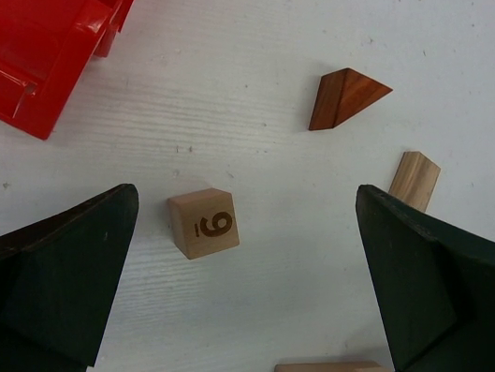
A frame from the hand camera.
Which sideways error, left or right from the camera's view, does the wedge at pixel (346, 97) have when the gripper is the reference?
right
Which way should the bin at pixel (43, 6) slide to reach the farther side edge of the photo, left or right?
right
